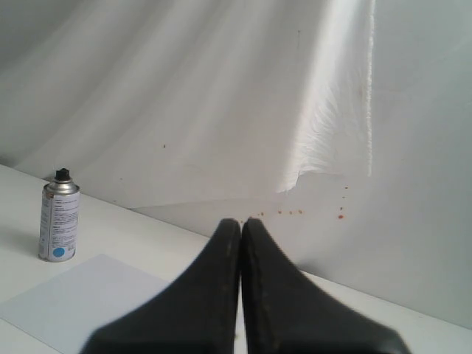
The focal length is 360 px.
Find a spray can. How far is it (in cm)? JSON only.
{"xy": [60, 210], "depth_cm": 63.2}
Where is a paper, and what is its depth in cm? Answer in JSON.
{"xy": [60, 313], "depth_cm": 53.6}
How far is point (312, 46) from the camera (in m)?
0.658
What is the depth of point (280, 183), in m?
0.693
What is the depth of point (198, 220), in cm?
85.0
